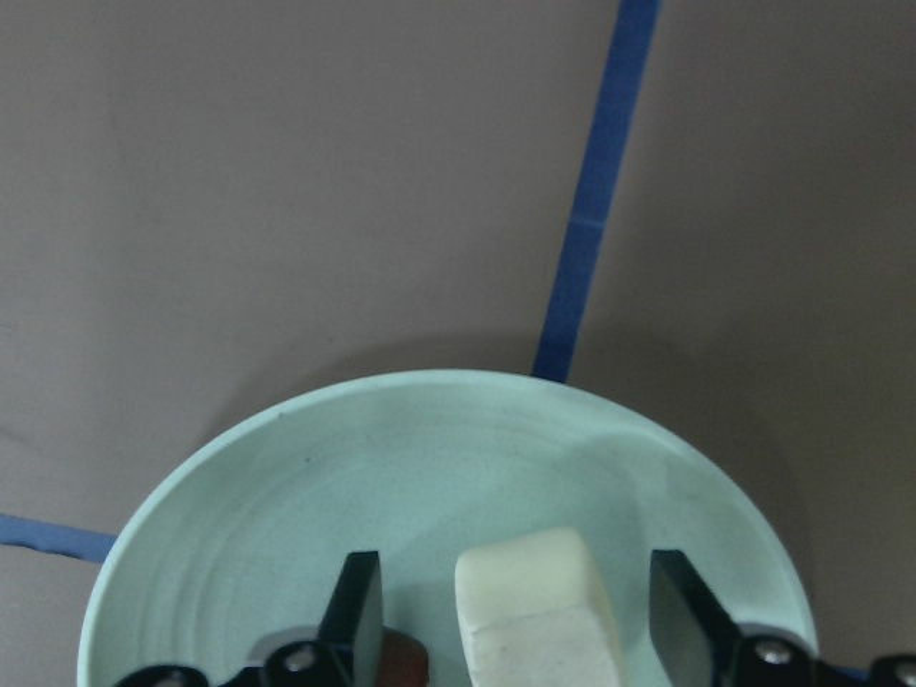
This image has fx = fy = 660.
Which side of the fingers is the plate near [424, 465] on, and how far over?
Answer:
Left 2.3 centimeters
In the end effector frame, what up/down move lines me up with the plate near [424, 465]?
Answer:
Up 2.1 centimeters
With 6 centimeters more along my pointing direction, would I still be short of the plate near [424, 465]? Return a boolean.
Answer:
False
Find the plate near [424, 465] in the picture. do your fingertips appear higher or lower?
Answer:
Lower
